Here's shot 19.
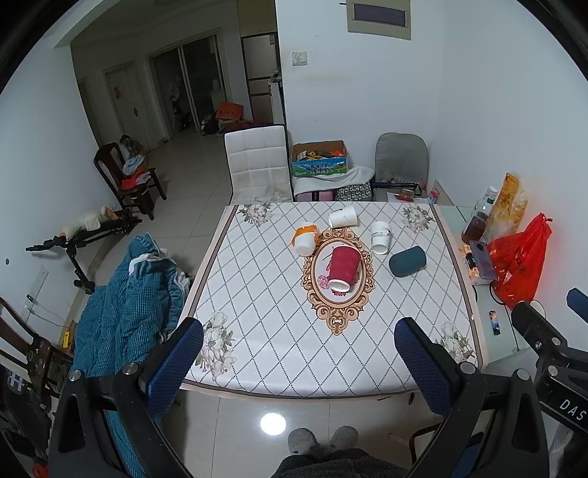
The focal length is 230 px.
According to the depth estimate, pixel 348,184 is 137.2cm from the camera.
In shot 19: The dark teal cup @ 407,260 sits 60.3cm from the camera.
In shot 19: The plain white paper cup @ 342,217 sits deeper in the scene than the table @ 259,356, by 25.4cm.
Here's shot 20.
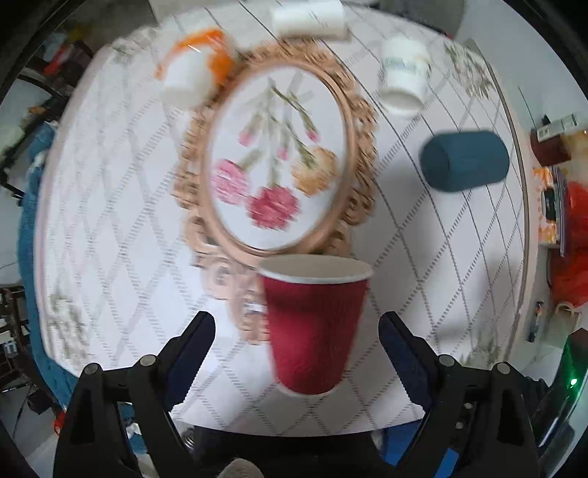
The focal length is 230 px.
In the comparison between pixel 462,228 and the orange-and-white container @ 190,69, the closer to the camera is the orange-and-white container @ 190,69.
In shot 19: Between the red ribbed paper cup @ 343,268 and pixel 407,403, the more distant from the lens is pixel 407,403.
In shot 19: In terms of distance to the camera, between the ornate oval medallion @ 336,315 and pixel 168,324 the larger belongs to pixel 168,324.
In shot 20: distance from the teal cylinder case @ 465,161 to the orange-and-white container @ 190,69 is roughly 30.9cm
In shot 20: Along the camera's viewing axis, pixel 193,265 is 23.0cm out.
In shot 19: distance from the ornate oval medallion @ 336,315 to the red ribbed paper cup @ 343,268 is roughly 12.5cm
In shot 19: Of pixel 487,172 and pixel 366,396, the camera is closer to pixel 366,396.
